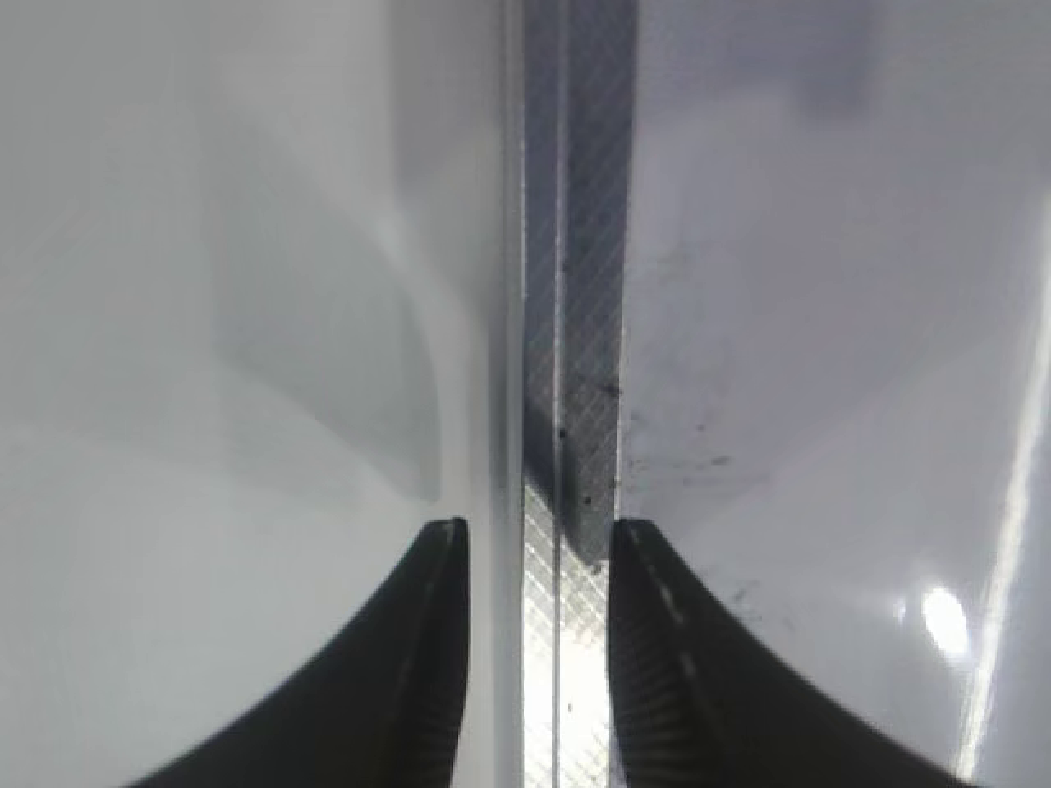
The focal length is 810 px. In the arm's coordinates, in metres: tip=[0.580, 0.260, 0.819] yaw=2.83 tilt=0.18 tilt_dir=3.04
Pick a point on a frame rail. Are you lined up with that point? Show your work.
Frame rail: pixel (567, 329)
Spot straight below the gripper: (529, 545)
Gap right in the image ≈ 0.005 m
Gap up in the image ≈ 0.036 m
Image right, in the arm's axes = (cos(yaw), sin(yaw)) = (cos(2.83), sin(2.83)) = (-0.952, 0.307)
Image up, in the arm's axes = (-sin(yaw), cos(yaw)) = (-0.307, -0.952)
Move = gap right × image right + gap up × image up = 0.005 × (-0.952, 0.307) + 0.036 × (-0.307, -0.952) = (-0.016, -0.033) m
New position = tip + move = (0.580, 0.260) + (-0.016, -0.033) = (0.564, 0.227) m
Distance to move = √((-0.016)² + (-0.033)²) = 0.037 m
Lined up (within 0.02 m)? 0.037 ≥ 0.02, so no
